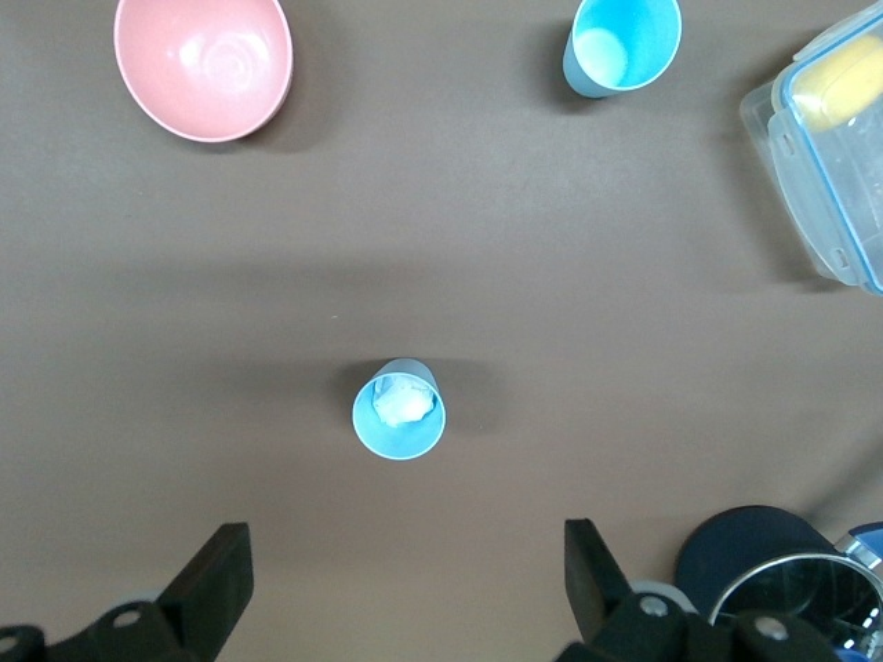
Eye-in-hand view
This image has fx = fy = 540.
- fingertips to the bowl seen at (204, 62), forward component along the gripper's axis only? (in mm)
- 312 millimetres
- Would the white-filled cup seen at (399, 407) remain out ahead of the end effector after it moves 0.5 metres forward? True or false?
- false
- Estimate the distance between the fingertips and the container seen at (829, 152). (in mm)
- 433 millimetres
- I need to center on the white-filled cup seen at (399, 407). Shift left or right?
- left
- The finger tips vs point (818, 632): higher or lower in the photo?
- higher
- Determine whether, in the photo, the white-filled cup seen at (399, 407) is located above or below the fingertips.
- above
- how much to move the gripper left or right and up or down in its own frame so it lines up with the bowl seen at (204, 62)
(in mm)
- left 187 millimetres, then up 252 millimetres
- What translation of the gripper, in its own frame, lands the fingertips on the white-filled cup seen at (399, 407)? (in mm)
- left 27 millimetres, then down 46 millimetres, then forward 321 millimetres
